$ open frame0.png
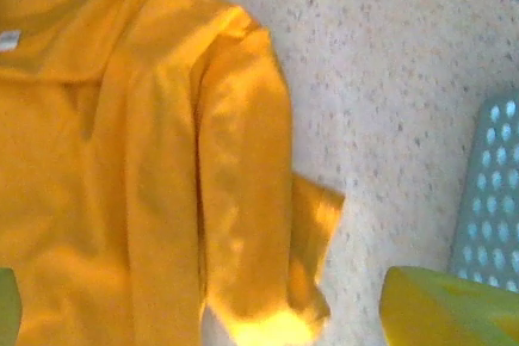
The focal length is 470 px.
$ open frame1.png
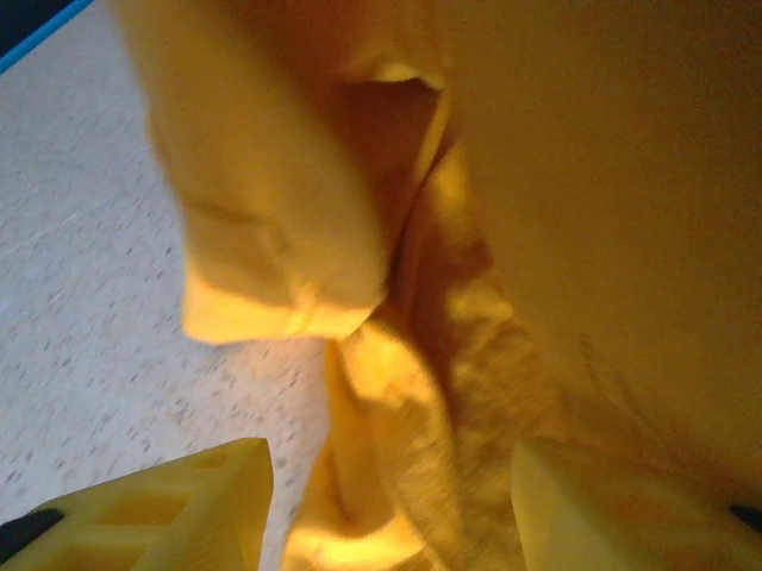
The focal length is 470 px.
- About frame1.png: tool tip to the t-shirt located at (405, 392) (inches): 2.8
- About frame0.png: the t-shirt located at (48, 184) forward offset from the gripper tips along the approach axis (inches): 6.9
